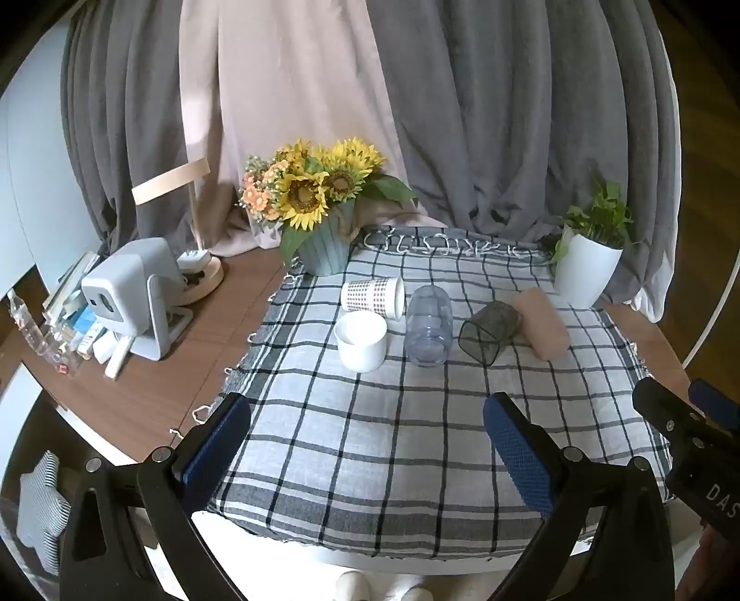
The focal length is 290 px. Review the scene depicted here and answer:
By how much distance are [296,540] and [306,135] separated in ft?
2.237

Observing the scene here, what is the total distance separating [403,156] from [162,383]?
674 mm

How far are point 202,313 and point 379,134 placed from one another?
1.681ft

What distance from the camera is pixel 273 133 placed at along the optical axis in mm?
489

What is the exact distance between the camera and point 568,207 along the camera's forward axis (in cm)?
51.7

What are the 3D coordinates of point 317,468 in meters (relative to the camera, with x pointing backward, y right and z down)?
(-0.277, -0.054, 0.170)

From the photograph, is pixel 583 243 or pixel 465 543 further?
pixel 583 243

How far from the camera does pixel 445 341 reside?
386 millimetres

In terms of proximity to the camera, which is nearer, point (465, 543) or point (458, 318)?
point (465, 543)

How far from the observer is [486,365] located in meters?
0.378

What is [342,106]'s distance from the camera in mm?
464

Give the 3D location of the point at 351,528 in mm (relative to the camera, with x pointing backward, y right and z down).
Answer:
(-223, -15, 213)

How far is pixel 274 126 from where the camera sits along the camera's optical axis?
48.0 centimetres

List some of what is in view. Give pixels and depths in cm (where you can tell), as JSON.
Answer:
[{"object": "white plant pot", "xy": [585, 271], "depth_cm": 41.7}, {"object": "sunflower pot", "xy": [324, 250], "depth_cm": 53.3}, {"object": "pink cup", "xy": [541, 324], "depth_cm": 36.9}, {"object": "checked cloth", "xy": [370, 439], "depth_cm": 30.5}, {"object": "patterned paper cup", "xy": [373, 296], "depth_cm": 43.4}, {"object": "clear bluish cup", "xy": [429, 326]}]

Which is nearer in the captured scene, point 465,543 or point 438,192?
point 465,543

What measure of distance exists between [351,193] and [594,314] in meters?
0.526

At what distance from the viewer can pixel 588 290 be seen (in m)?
0.437

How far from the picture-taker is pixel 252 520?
0.733 ft
